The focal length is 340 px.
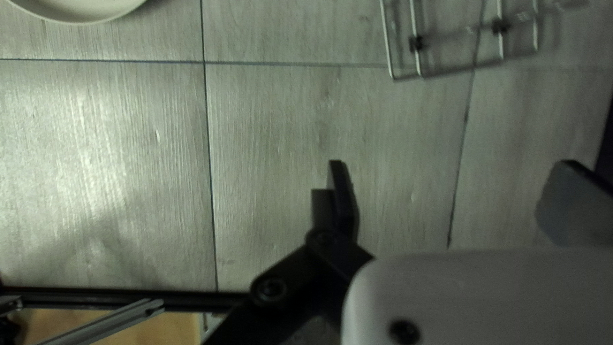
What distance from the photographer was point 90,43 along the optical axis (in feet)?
1.299

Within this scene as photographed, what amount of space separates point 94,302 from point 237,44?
1.323 ft

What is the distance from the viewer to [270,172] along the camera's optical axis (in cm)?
43.2

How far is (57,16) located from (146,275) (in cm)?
33.7

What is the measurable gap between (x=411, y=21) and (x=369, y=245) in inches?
10.86

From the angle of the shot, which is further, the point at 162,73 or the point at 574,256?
the point at 162,73

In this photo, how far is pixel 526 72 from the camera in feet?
1.275

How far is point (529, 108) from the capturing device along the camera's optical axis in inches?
15.72

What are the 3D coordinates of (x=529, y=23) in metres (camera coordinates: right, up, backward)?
(0.248, 0.161, -0.374)

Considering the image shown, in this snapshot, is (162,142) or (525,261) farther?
(162,142)

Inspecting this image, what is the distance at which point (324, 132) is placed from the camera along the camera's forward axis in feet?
1.363

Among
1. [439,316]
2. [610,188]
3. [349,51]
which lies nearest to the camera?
[439,316]

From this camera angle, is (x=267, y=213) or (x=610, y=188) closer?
(x=610, y=188)

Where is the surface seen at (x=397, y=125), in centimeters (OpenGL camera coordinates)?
(11.4, 5.4, -41.0)

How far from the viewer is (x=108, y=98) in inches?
16.27

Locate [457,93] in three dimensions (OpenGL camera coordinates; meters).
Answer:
(0.180, 0.090, -0.397)

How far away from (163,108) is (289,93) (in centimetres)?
15.4

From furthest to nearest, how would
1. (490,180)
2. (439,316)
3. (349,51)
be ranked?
1. (490,180)
2. (349,51)
3. (439,316)

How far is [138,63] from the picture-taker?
0.400 meters

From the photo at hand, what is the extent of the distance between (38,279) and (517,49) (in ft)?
2.261

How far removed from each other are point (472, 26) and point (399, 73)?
91 mm

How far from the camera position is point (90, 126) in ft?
1.388

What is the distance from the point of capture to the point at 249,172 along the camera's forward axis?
433 mm
